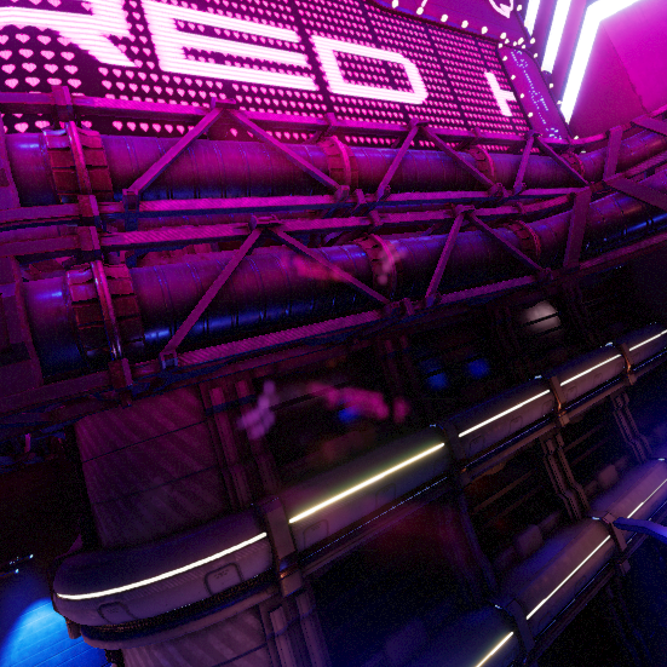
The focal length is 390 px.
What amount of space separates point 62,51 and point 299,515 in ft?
35.0

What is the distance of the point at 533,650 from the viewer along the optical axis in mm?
9728

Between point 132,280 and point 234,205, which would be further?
point 234,205

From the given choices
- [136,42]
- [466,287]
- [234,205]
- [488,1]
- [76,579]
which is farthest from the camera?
[488,1]

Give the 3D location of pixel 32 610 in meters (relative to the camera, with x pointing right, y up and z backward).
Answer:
(-12.45, -11.42, -16.27)

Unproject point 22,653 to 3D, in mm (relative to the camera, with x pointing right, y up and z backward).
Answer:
(-12474, -12786, -15833)

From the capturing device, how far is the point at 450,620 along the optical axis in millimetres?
10088

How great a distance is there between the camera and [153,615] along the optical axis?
7.41 metres

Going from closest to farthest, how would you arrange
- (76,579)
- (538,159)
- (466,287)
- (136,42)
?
(76,579) < (136,42) < (466,287) < (538,159)

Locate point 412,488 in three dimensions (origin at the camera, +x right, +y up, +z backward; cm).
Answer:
(196, -385, -974)

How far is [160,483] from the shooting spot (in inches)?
332

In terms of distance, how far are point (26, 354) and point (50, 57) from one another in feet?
22.1

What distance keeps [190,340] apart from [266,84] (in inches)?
297

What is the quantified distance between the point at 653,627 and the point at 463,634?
30.1 ft

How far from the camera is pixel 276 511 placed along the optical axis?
7819 mm

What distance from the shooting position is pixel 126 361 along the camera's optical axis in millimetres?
5072

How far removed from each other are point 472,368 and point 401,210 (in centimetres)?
589

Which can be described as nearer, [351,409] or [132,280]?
[132,280]

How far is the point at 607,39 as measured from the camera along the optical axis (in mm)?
17394

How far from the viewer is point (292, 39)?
10.8 m

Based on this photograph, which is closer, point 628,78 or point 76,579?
point 76,579

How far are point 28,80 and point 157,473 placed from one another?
325 inches

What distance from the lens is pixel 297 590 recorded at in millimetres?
7789
